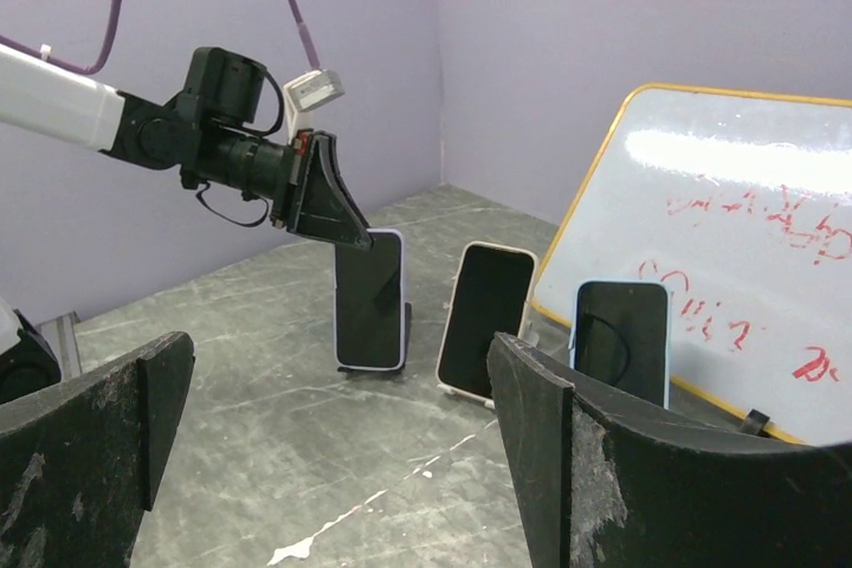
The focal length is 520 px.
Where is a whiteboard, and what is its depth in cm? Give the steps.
Pixel: (710, 212)
Edges: (690, 389), (717, 90)
Size in the image = sqrt((717 - 690)^2 + (389 - 90)^2) = 300 px
Physical size ≈ 29.5 cm
Depth = focal length * physical size / size in the image = 520 * 29.5 / 300 = 51.1 cm
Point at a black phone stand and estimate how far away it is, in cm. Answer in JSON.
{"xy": [344, 369], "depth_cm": 57.9}
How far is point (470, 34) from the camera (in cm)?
84.6
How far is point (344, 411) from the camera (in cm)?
53.3
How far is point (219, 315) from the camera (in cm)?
71.9
